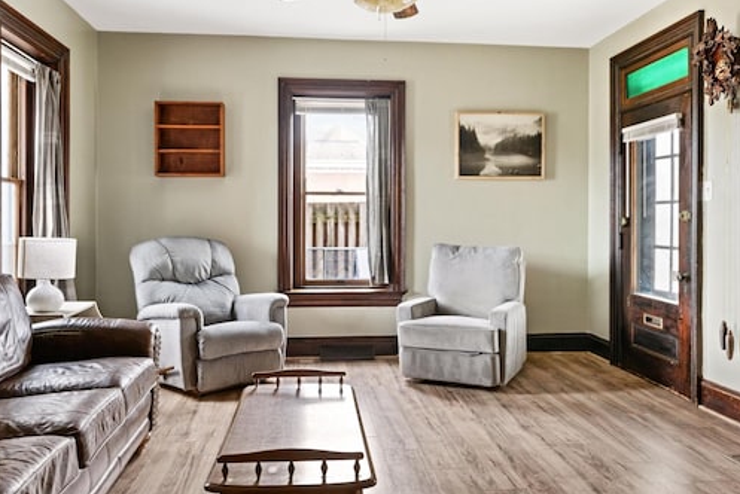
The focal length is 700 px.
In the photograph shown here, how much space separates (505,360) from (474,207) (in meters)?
1.65

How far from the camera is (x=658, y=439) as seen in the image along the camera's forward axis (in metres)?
3.75

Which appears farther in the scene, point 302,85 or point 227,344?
point 302,85

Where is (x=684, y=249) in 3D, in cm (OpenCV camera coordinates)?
(206, 1, 462)

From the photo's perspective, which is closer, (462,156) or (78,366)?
(78,366)

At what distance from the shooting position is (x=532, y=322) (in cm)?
613

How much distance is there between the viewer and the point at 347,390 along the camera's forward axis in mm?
3278

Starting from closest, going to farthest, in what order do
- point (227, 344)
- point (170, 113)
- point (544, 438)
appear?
point (544, 438) → point (227, 344) → point (170, 113)

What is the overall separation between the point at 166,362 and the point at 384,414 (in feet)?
4.98

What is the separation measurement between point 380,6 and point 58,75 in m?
2.40

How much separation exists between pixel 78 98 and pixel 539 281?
4021 millimetres

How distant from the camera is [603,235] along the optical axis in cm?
583

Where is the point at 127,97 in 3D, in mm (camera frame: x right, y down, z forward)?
(-1965, -1212, 5626)

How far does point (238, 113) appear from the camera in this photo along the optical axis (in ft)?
18.8

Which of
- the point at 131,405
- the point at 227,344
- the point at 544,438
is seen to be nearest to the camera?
the point at 131,405

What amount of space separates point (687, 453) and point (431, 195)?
9.93ft

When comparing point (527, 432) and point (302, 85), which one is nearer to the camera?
point (527, 432)

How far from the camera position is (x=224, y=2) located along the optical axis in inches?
190

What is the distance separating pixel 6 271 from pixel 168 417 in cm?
135

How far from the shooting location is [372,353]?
5880 mm

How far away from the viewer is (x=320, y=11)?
5.00 metres

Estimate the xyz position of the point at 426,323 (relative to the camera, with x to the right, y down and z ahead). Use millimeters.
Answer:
(396, 535, 4942)

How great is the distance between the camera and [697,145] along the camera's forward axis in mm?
4404
